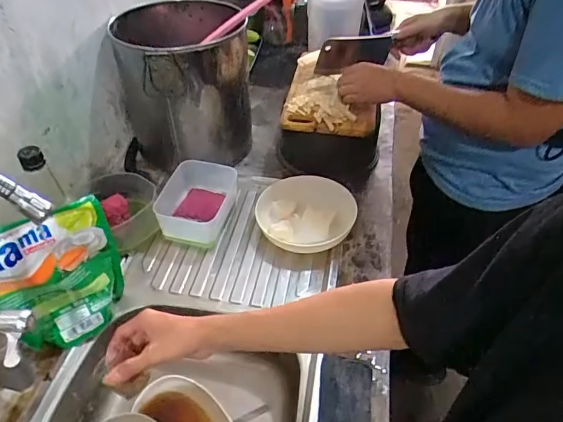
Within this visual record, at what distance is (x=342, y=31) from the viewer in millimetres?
1277

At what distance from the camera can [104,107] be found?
2.887 feet

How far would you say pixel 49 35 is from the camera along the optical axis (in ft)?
2.324

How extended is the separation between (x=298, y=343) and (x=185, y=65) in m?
0.516

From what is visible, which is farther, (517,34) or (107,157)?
(107,157)

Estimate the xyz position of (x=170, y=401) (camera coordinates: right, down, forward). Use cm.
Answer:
(-17.0, 29.2, 67.4)

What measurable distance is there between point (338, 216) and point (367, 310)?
1.228ft

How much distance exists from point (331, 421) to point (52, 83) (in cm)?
68.5

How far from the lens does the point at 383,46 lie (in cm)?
85.9

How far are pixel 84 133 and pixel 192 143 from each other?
0.234m

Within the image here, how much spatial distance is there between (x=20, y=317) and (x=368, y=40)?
0.720m

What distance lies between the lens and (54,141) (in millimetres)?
747

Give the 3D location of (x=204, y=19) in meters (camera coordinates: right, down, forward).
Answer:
(-0.156, -0.390, 0.896)

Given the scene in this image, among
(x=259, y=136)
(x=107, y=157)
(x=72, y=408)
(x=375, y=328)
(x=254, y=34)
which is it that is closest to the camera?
(x=375, y=328)

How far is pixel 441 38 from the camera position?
903mm

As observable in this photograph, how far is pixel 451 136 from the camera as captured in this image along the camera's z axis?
31.53 inches

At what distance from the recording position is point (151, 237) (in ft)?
2.692

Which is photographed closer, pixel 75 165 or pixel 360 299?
pixel 360 299

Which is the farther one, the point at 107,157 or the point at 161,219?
the point at 107,157

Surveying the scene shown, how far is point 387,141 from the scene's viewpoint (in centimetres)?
101.5

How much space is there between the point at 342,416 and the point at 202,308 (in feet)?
0.923

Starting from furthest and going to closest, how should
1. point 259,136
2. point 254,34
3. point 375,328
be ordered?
point 254,34 > point 259,136 > point 375,328

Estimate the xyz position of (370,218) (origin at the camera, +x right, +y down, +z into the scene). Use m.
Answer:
(0.169, 0.015, 0.846)
